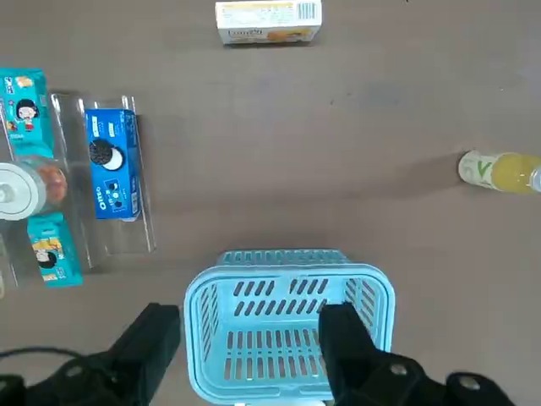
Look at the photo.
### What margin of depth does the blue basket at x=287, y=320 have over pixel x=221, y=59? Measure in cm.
Depth difference is 11.8 centimetres.

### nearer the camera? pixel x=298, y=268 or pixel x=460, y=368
Going with pixel x=298, y=268.

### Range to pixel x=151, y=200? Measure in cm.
Roughly 62.2 centimetres from the viewpoint.

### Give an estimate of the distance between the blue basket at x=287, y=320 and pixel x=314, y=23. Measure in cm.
Around 55.7 centimetres.

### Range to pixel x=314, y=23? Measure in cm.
47.9 centimetres, roughly.

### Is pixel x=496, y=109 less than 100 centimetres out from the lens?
Yes.

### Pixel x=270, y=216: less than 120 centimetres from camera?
Yes.

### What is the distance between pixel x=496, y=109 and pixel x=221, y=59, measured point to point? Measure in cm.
About 52.9 centimetres.

